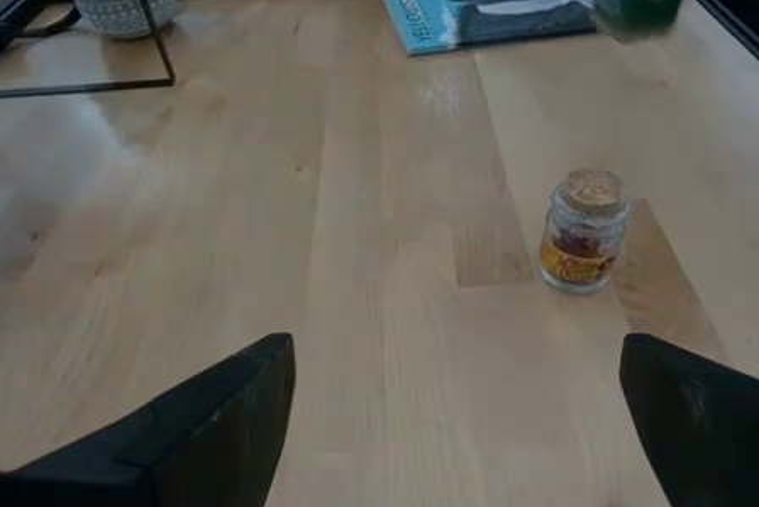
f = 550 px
Operator: Jaw opening for the small cork-topped spice jar?
Robot: Roughly 3.8 cm.
Operator: If you stretched a string from the blue booklet located at [453, 12] straight to the small cork-topped spice jar located at [588, 202], how long would it be?
Robot: About 35.4 cm apart.
Operator: What's the depth to the small cork-topped spice jar?
Robot: 26.4 cm, roughly.
Operator: Give me a length estimate for the small cork-topped spice jar.
Robot: It measures roughly 6.5 cm.
Operator: Say the depth of the blue booklet.
Robot: It's 53.9 cm away.
